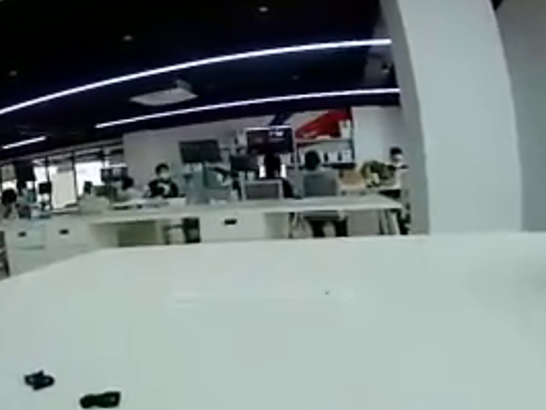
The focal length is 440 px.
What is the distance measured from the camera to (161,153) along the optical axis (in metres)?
4.899

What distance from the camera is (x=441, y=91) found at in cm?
267.9

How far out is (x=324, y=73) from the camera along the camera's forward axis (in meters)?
5.210

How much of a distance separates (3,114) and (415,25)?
449.9 cm

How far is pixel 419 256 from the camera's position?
84.2 cm

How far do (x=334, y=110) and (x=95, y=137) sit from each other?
2.861 metres

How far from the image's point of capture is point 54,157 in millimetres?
4552

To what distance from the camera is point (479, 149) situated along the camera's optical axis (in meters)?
2.675

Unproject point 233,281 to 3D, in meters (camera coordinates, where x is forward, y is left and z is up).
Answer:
(0.721, 0.064, -0.127)

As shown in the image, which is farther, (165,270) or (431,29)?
(431,29)

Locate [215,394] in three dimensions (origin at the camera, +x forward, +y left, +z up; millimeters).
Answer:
(319, 40, -149)

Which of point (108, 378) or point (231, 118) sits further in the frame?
point (231, 118)

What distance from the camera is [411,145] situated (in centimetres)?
308.2

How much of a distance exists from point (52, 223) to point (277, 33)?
10.264 ft

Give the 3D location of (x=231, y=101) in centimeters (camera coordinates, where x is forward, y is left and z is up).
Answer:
(510.3, 44.7, 122.6)

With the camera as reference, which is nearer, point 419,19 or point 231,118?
point 419,19

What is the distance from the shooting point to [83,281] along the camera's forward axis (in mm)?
772

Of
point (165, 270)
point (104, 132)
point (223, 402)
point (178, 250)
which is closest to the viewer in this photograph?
point (223, 402)

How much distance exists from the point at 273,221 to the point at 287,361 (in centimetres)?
242.5

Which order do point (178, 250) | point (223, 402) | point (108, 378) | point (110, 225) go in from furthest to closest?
point (110, 225) → point (178, 250) → point (108, 378) → point (223, 402)

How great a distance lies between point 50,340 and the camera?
441mm

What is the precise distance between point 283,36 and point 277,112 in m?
0.962

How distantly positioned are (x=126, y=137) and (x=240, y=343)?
4771 millimetres
